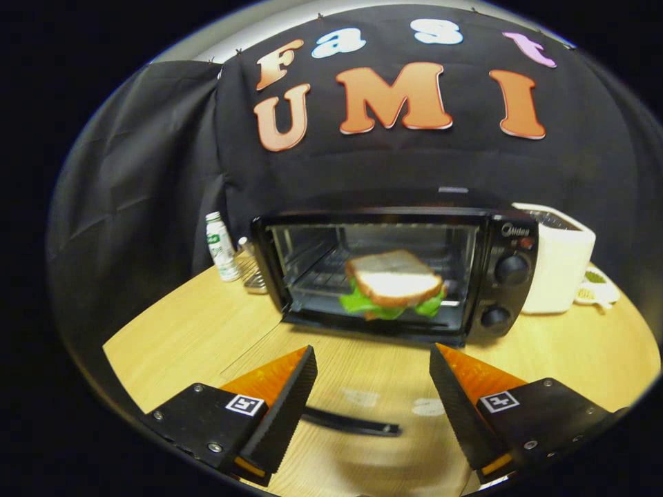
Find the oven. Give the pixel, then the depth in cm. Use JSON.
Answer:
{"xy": [509, 238], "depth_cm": 14.4}

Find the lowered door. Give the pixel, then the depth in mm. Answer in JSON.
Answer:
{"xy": [364, 413], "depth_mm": 164}

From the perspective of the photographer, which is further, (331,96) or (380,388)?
(331,96)

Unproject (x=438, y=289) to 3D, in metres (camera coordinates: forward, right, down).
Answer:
(0.194, 0.101, 0.045)

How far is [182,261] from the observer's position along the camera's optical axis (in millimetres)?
848

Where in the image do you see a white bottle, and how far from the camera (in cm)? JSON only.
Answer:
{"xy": [220, 246], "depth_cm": 48.8}

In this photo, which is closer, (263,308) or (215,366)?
(215,366)

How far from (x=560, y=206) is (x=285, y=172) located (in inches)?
37.18

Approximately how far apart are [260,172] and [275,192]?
12.2 cm

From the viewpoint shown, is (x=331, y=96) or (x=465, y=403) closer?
(x=465, y=403)

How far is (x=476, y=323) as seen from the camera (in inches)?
7.33

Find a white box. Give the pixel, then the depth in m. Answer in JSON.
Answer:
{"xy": [561, 266], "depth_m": 0.177}

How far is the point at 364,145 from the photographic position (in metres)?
0.627

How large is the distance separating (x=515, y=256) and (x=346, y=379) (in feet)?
0.743

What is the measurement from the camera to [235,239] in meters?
1.046

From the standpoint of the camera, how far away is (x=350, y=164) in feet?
2.204

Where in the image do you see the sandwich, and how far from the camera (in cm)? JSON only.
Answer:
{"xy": [395, 278], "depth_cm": 21.6}

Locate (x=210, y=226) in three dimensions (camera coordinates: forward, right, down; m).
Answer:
(0.475, -0.287, -0.060)

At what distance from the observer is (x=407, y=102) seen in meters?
0.509

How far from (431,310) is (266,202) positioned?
82.9 centimetres

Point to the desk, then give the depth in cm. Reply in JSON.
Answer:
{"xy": [198, 331], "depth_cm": 34.6}

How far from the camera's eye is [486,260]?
0.527 ft

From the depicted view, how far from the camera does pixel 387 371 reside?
21.3cm
